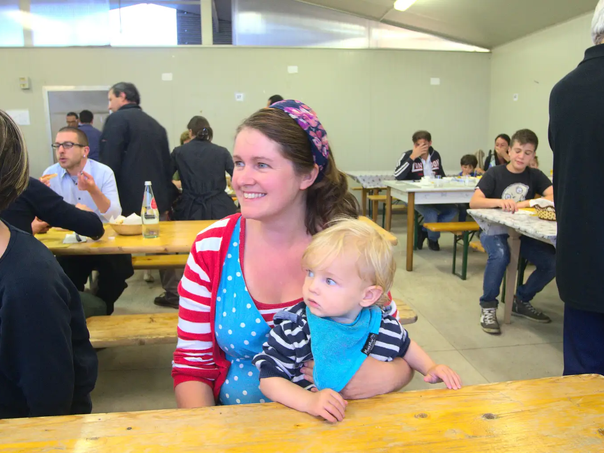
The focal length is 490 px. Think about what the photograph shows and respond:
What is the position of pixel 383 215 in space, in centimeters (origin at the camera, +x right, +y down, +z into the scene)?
(128, -18, 763)

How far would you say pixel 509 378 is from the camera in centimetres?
287

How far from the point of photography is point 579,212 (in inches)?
67.9

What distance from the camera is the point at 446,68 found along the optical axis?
9.42m

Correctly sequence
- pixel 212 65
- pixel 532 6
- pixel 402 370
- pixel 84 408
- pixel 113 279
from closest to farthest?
pixel 402 370, pixel 84 408, pixel 113 279, pixel 532 6, pixel 212 65

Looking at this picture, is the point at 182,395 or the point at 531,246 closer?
the point at 182,395

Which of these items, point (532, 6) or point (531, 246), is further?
point (532, 6)

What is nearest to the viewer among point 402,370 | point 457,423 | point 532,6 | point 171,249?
point 457,423

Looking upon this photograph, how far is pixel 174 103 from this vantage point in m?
8.89

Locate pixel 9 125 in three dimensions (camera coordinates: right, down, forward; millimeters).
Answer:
(-695, -241, 1165)

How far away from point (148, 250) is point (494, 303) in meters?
2.51

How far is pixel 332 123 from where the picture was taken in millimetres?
9238

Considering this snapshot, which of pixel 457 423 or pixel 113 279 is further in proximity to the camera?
pixel 113 279

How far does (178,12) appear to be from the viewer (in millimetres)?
8807

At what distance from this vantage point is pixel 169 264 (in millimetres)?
3590

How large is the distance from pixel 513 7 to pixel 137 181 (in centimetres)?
633

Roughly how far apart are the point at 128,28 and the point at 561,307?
26.9 feet

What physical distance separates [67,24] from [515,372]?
9.01 meters

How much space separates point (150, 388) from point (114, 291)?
788mm

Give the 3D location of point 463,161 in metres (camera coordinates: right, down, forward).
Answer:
(2.44, -0.98, 7.31)

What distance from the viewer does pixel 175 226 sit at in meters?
3.30

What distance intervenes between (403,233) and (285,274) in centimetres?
629

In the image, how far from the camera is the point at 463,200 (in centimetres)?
525
